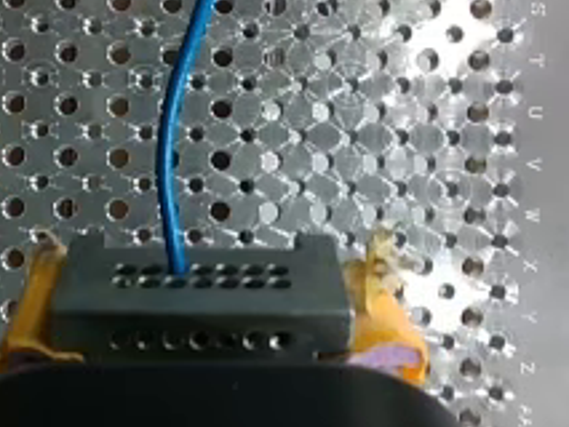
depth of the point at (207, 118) 30.9 cm
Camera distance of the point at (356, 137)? 31.8 cm
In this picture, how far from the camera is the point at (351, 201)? 31.7 cm
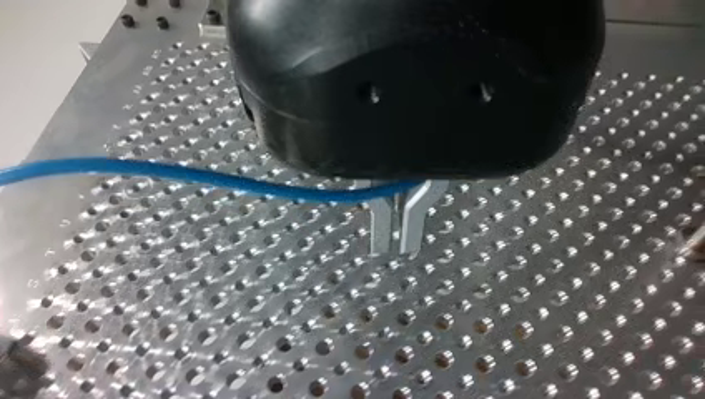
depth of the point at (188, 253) 28.6 cm
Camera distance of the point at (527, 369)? 24.9 cm
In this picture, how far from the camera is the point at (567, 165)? 32.5 cm
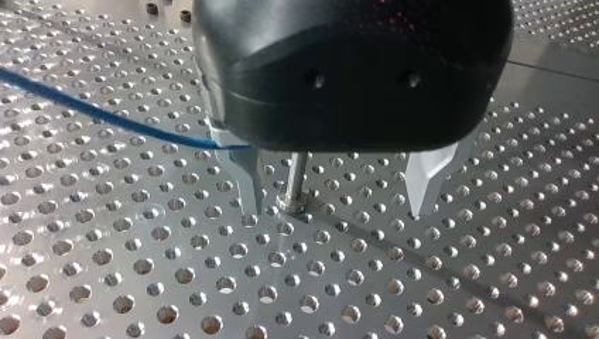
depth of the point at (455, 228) 24.4 cm
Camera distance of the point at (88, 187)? 23.2 cm
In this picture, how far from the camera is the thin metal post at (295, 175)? 22.6 cm
